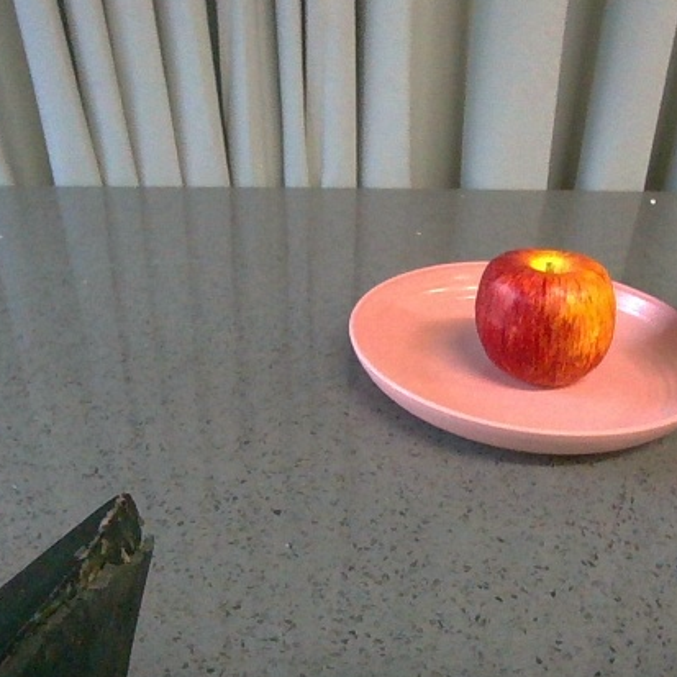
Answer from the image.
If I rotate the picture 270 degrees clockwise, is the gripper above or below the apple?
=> below
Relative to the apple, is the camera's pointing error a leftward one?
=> yes
